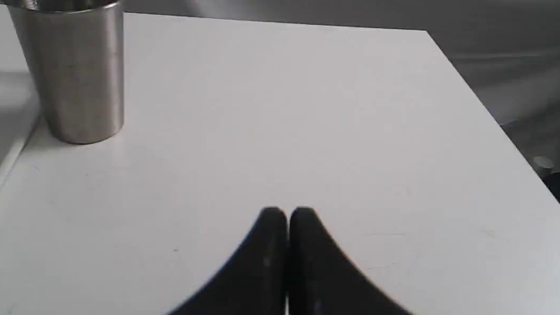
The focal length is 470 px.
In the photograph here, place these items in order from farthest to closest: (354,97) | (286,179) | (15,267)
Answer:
(354,97), (286,179), (15,267)

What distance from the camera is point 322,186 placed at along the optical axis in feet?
1.314

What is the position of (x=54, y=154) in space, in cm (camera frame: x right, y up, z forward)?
(-18.5, 0.3, 39.2)

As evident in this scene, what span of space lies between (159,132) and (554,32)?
3.726 feet

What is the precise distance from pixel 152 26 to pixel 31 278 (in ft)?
1.308

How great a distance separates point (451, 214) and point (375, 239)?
80 millimetres

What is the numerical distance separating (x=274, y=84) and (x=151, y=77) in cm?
13.4

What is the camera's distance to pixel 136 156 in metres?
0.402

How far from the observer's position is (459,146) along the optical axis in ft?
1.560

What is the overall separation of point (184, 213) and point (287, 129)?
0.483ft

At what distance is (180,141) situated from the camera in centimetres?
42.5

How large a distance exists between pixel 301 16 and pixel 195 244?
82.1 centimetres

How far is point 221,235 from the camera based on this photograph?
1.126 feet

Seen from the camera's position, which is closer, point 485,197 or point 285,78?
point 485,197

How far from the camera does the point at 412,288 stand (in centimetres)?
32.8

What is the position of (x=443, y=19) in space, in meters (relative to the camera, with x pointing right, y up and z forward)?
(0.388, 0.327, 1.116)

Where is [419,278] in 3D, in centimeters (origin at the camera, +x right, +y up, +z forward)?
(9.8, -8.5, 33.5)

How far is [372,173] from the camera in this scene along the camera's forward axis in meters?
0.423

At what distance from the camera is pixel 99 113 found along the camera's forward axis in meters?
0.395

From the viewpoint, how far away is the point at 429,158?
45.3 centimetres

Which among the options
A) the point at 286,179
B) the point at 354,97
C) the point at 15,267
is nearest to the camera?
the point at 15,267

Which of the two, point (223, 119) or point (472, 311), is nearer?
point (472, 311)

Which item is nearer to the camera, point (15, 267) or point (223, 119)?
point (15, 267)
